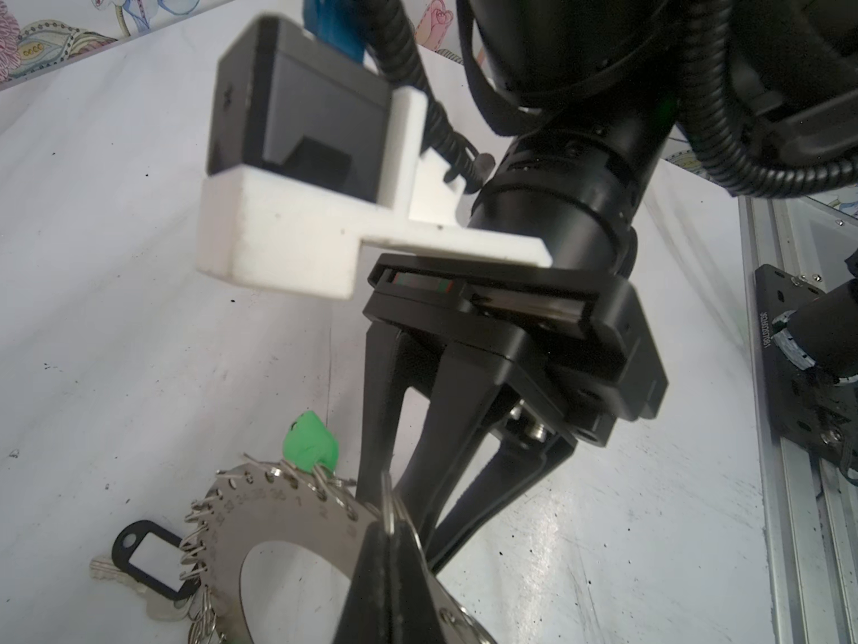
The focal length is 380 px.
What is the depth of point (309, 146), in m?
0.067
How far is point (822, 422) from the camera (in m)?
0.306
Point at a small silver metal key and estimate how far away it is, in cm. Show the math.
Pixel: (163, 609)
Edge pixels: (89, 564), (185, 617)
Size in pixels = sqrt((185 - 89)^2 + (617 - 564)^2) = 110 px
Physical size: about 5.4 cm
Depth = focal length * physical size / size in pixels = 380 * 5.4 / 110 = 18.7 cm
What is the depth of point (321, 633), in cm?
18.8
